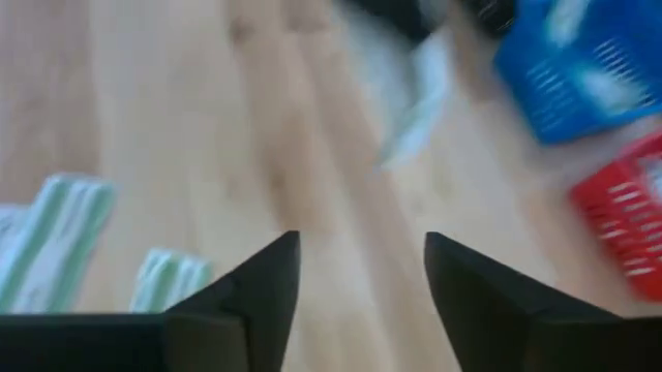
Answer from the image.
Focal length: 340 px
Operator: Could you work out how far sideways the hand needs to shift to line up with the green-striped packet @ (44,257)? [cm] Use signs: + is right.
Robot: -15.3
Operator: Homework: in the wrist camera image, how far above or below the gripper axis is the green-striped packet @ (44,257)? [cm] Use signs: + is down.
Robot: +3.5
